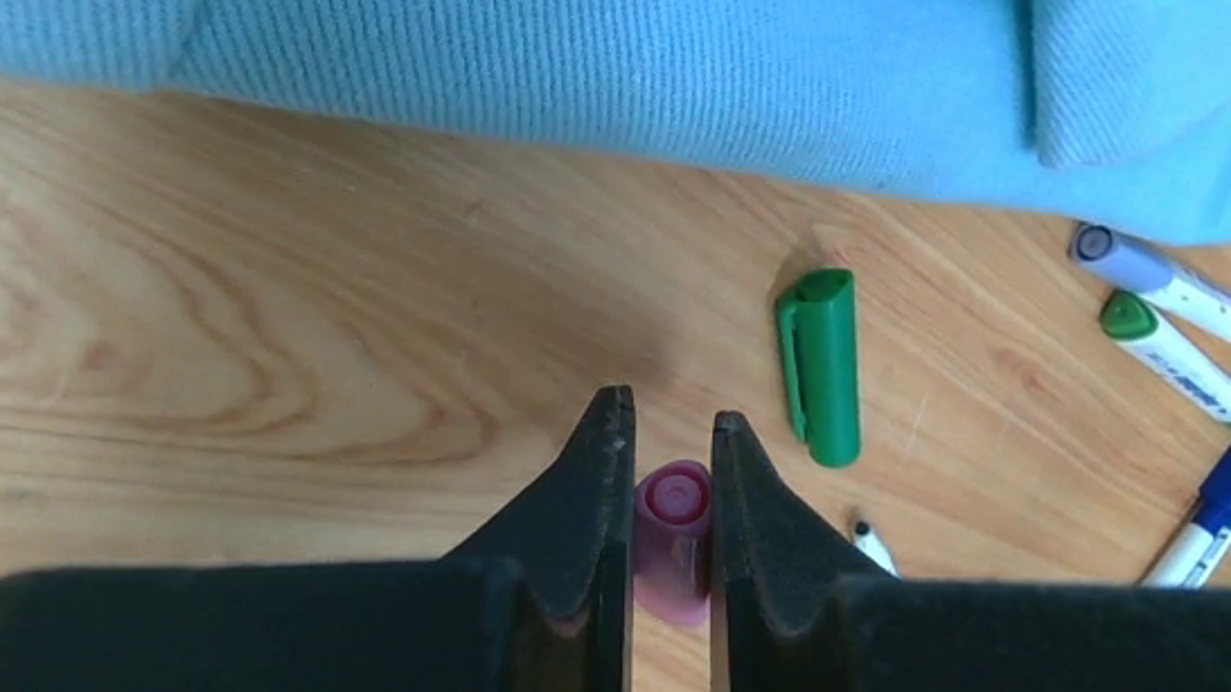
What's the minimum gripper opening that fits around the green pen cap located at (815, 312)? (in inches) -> 0.5
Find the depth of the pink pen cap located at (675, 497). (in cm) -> 12.2
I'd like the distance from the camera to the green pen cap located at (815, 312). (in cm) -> 16.3
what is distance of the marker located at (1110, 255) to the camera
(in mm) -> 208
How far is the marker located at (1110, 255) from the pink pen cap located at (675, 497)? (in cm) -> 13.9
